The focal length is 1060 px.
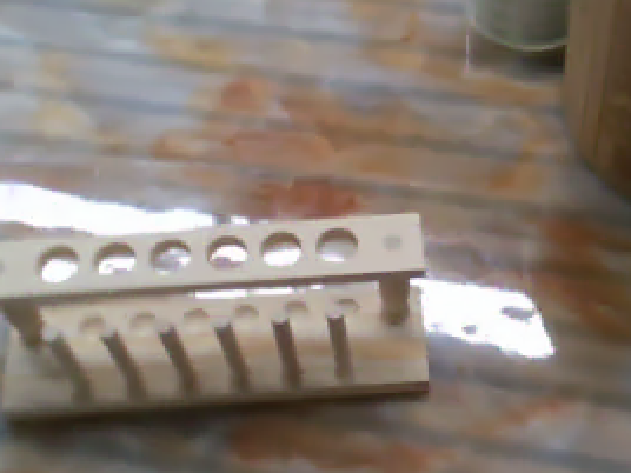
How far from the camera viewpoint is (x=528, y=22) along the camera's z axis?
704 mm

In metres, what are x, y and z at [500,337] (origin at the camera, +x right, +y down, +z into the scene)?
(0.106, 0.058, 0.605)

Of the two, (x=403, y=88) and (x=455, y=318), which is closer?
(x=455, y=318)

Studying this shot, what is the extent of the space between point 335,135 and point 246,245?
0.551 ft

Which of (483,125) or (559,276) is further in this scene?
(483,125)

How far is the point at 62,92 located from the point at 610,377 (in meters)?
0.41

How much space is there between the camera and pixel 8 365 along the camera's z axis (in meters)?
0.62

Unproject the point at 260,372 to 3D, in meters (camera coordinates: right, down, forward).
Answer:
(-0.031, 0.076, 0.589)

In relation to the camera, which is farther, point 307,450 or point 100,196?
point 100,196

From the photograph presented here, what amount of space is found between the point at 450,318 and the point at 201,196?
17.9 cm

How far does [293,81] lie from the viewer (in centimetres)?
72.5

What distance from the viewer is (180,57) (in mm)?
745

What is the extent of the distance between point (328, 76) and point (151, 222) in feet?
0.52

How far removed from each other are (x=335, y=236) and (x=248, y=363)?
0.301 feet

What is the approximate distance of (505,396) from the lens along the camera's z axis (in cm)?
58.4

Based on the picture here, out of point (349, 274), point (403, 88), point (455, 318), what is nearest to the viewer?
point (349, 274)

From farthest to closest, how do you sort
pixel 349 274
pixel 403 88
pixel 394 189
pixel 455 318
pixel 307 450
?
pixel 403 88 > pixel 394 189 > pixel 455 318 > pixel 307 450 > pixel 349 274

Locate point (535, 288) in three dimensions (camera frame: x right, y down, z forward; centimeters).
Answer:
(13.0, 3.1, 62.1)

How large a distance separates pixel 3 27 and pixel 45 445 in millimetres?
327

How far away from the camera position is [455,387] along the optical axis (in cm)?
59.0

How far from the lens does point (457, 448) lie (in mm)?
570

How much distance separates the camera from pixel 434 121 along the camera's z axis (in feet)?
2.28

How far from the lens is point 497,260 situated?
0.63 meters
